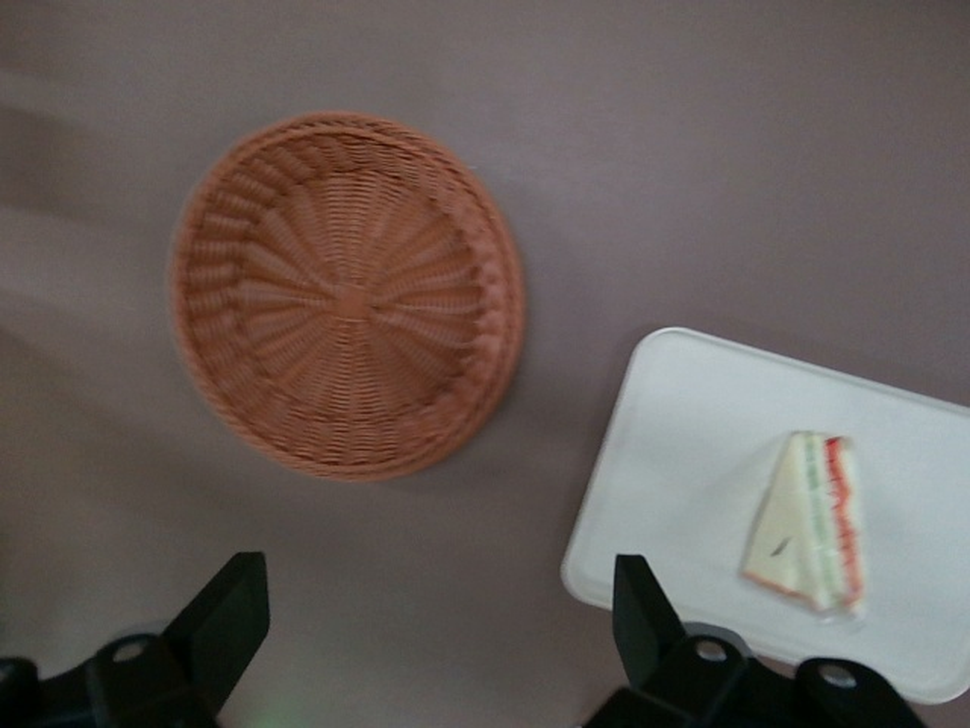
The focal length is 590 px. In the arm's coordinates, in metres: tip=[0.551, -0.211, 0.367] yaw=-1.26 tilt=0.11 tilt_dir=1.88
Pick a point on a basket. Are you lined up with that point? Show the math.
Basket: pixel (349, 299)
Spot straight below the gripper: (513, 373)
Gap right in the image ≈ -0.143 m
Gap up in the image ≈ 0.058 m
Image right, in the arm's axes = (cos(yaw), sin(yaw)) = (cos(-1.26), sin(-1.26)) = (0.306, -0.952)
Image up, in the arm's axes = (-sin(yaw), cos(yaw)) = (0.952, 0.306)
Move = gap right × image right + gap up × image up = -0.143 × (0.306, -0.952) + 0.058 × (0.952, 0.306) = (0.011, 0.154) m
Target = tip + move = (0.551, -0.211) + (0.011, 0.154) = (0.562, -0.057) m
Distance to move = √(0.011² + 0.154²) = 0.154 m
Lined up (within 0.02 m)? 0.154 ≥ 0.02, so no
